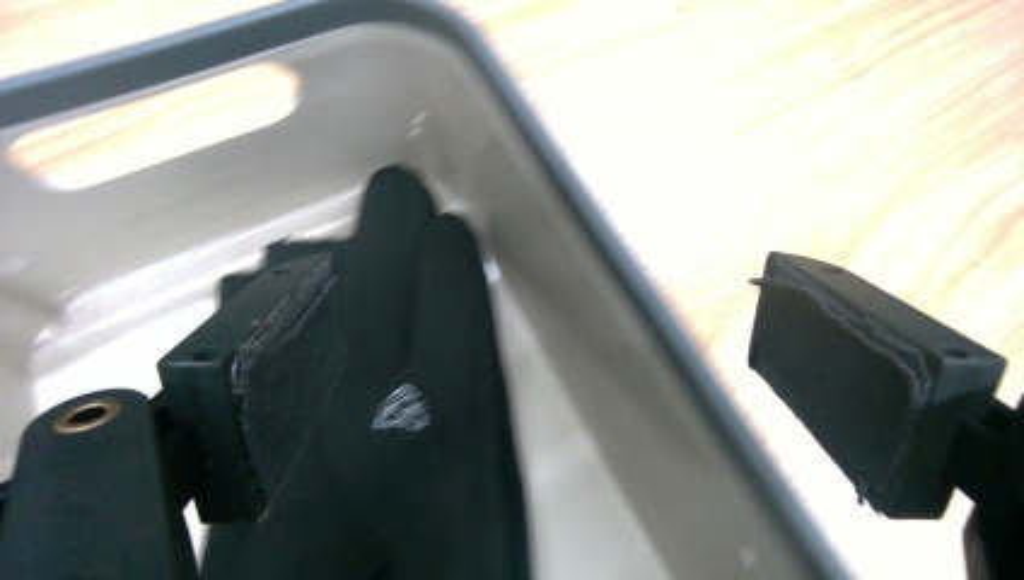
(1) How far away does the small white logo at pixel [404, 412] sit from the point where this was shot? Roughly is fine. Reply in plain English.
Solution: The camera is separated from the small white logo at pixel [404, 412] by 7 inches.
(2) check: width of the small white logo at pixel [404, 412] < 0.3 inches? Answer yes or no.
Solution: No.
